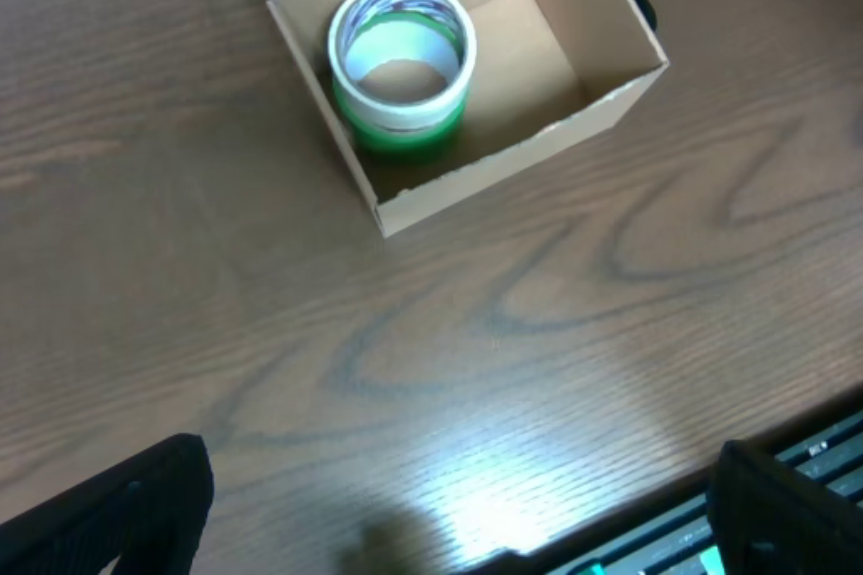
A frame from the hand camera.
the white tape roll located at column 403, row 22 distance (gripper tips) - 0.333m.
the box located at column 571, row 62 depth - 0.412m.
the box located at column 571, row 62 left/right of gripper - Right.
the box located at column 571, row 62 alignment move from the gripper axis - Right: 0.086m; up: 0.036m.
